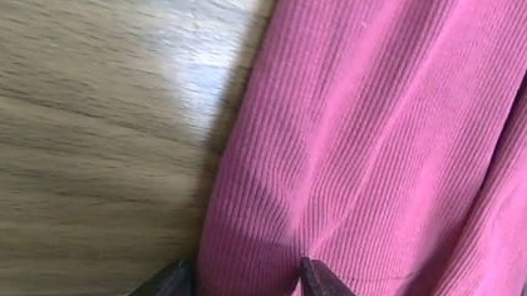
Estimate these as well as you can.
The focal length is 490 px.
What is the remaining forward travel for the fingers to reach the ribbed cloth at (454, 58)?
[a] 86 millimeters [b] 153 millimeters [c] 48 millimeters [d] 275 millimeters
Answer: [c] 48 millimeters
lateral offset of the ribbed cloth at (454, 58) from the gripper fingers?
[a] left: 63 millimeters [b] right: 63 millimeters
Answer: [b] right: 63 millimeters
